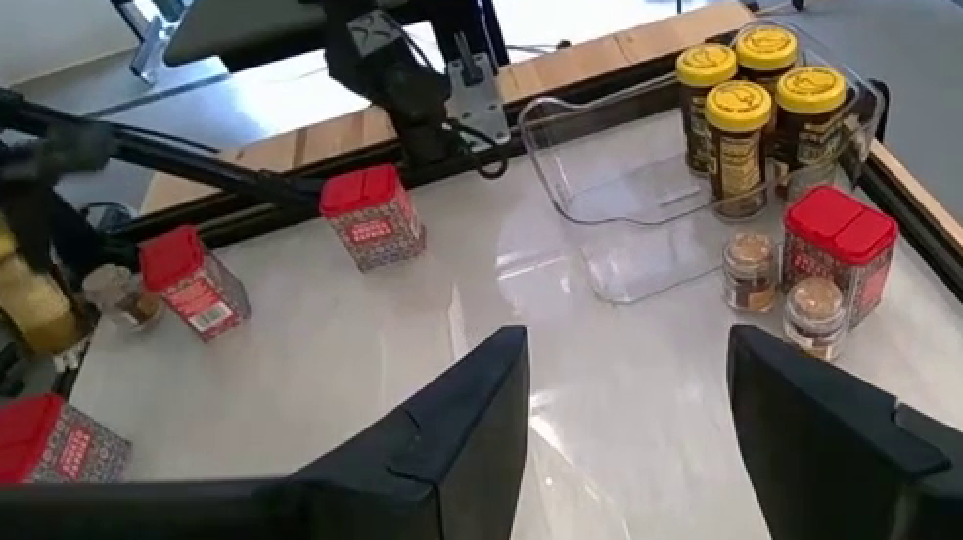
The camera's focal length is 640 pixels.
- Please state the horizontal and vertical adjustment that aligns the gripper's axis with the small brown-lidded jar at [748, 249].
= 4.4 inches right, 4.3 inches down
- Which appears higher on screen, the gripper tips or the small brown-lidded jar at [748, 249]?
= the small brown-lidded jar at [748, 249]
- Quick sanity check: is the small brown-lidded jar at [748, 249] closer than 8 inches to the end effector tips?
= no
